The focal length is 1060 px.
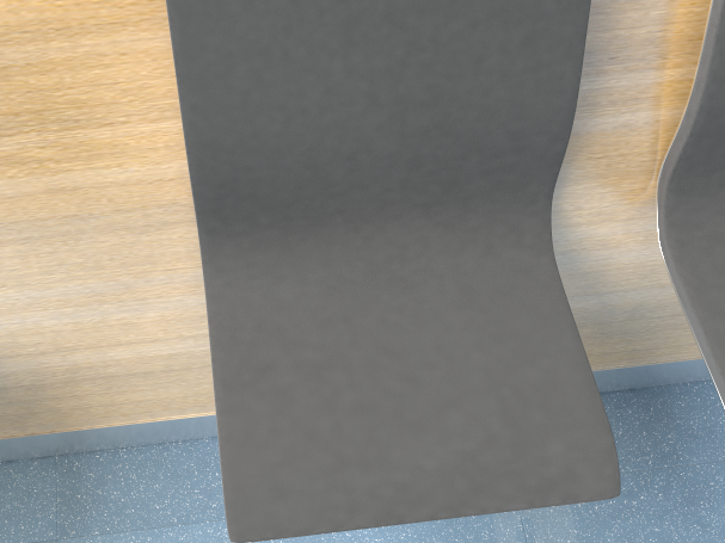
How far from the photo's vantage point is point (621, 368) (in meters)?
1.80

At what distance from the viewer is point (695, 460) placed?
1782mm

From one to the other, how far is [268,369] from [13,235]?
40 cm

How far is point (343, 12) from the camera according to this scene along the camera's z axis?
1.22 m

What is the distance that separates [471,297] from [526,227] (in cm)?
13

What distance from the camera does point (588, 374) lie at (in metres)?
1.40

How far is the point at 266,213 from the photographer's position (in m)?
1.42

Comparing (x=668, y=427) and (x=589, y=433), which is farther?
(x=668, y=427)

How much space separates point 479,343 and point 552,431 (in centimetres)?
15

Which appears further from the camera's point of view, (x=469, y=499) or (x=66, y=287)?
(x=66, y=287)

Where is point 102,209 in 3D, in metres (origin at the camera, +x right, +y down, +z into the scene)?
(-0.35, -0.08, 1.42)

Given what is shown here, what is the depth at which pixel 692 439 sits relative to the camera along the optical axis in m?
1.80

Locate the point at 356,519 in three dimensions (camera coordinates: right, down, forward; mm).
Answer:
(-8, 305, 1306)

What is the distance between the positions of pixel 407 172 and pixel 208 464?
64cm

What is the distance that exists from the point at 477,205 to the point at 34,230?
61cm

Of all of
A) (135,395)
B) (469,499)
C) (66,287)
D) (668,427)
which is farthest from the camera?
(668,427)

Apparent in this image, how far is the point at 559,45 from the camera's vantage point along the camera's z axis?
4.24ft

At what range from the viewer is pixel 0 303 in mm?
1496

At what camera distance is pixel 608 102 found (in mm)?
1443

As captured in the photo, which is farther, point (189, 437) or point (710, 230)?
point (189, 437)

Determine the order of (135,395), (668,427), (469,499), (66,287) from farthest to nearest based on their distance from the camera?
1. (668,427)
2. (135,395)
3. (66,287)
4. (469,499)

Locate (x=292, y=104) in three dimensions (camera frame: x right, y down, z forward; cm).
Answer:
(-9, -20, 128)

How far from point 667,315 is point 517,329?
1.33 feet
